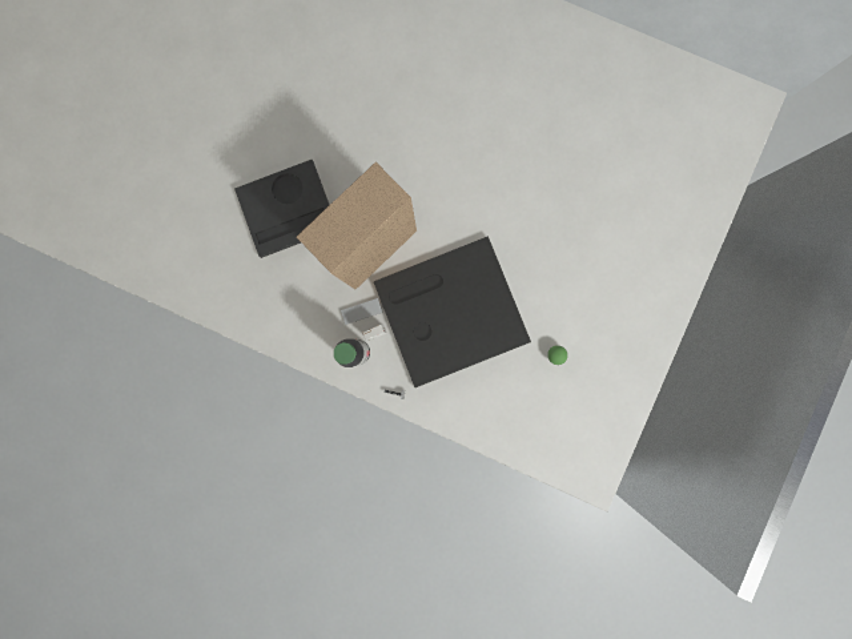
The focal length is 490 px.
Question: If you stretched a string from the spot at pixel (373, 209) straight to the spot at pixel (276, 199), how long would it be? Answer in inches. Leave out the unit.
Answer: 11

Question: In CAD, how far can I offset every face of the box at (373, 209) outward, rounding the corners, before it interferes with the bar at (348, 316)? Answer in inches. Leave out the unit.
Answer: 1

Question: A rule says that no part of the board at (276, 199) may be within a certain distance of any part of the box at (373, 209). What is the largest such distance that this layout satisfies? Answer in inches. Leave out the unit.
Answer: 1

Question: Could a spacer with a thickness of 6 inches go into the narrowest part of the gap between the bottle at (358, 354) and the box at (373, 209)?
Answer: no

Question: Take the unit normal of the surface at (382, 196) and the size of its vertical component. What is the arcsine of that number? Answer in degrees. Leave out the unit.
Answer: 90

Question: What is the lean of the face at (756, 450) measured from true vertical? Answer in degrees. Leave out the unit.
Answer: 0

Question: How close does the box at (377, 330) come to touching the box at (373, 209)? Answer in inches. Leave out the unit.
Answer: 3

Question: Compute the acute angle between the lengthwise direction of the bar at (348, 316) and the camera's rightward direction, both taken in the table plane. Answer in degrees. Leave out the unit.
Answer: 18

